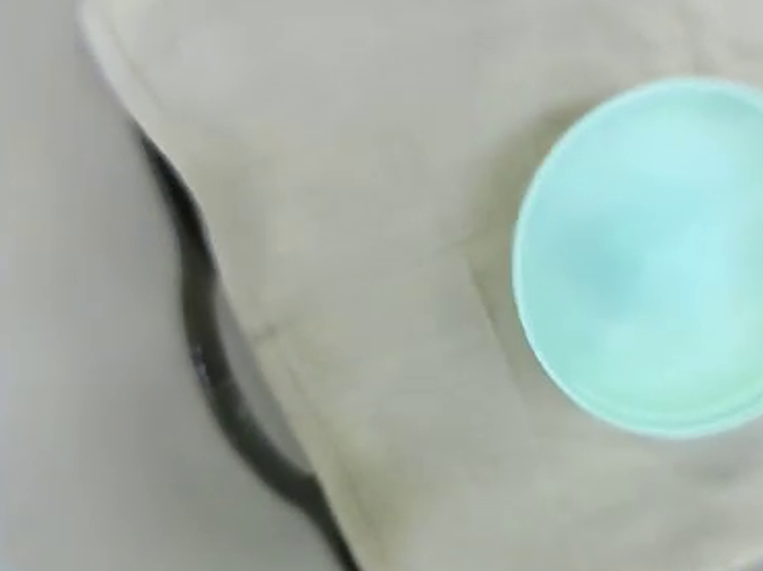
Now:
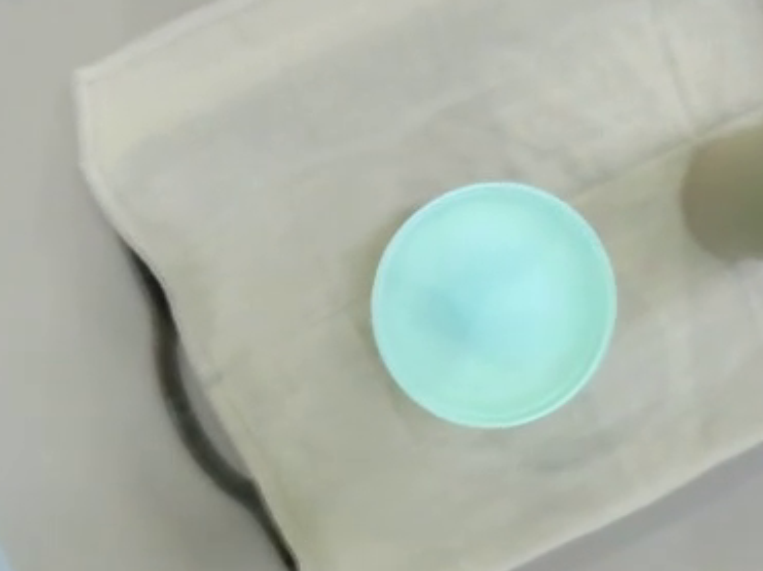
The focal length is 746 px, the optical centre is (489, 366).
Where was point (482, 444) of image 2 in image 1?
[632, 443]
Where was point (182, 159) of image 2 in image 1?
[234, 16]
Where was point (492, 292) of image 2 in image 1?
[679, 239]
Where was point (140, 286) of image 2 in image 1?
[163, 195]
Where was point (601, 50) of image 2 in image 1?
out of view
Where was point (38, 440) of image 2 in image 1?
[19, 407]
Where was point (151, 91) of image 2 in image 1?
out of view
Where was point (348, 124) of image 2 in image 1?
out of view
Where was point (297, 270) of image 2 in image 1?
[394, 184]
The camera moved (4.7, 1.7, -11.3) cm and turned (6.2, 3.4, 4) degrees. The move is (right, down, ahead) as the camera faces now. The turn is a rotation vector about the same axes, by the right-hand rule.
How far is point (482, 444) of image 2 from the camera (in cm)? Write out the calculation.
Same point in image 1: (632, 443)
Lens distortion: small
With the camera's turn undone = (632, 443) rotated by (-6.2, -3.4, -4) degrees = (596, 516)
Disparity in x = 596 - 482 = 114 px
Pixels from centre = 596 - 489 = 107 px
Depth = (focal length · move right - pixels from centre · move ahead) / disparity = (746 · 4.7 - 107 · (-11.3)) / 114 = (3506.2 - (-1209.1)) / 114 = 4715.3 / 114 = 41.4 cm
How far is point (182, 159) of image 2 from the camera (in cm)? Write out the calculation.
Same point in image 1: (234, 16)
Lens distortion: too large to triangulate
Estimated depth ≈ 34.9 cm
